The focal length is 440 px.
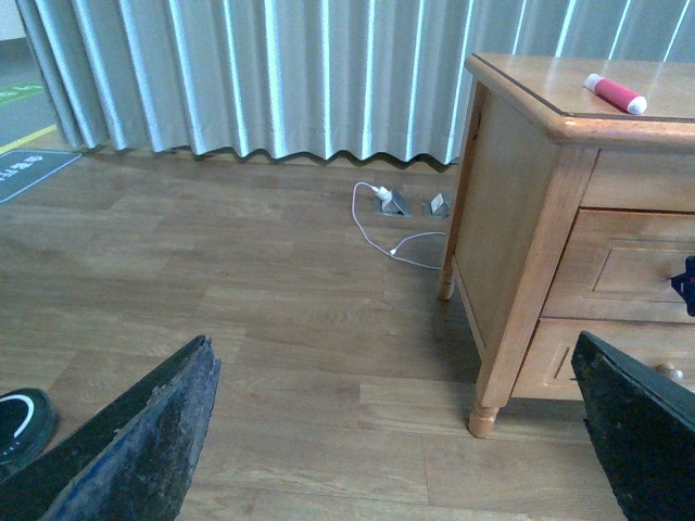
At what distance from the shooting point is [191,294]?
1.003 m

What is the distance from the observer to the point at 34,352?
0.843 meters

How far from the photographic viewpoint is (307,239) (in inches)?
48.25

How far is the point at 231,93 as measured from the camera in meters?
1.571

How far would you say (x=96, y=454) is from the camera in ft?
0.209

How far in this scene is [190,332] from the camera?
901 mm

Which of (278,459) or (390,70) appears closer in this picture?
(278,459)

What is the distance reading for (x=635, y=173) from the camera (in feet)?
1.387

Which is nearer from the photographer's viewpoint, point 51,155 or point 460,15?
point 460,15

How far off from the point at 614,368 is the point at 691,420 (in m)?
0.016

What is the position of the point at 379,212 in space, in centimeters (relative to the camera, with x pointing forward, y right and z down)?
(138.7, 10.3, -17.5)

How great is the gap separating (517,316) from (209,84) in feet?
4.818

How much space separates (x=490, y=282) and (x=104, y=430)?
62.1cm

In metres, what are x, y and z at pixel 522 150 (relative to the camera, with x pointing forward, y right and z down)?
(0.508, 0.207, -0.137)

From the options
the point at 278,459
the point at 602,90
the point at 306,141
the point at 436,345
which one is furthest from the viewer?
the point at 306,141

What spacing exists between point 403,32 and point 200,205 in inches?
35.20

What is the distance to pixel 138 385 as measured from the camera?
0.079 meters

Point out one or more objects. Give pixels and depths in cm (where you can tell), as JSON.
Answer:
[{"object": "white cable", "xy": [383, 195]}, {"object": "black shoe", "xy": [16, 422], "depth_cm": 62.4}, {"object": "marker", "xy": [615, 93], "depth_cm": 42.3}]
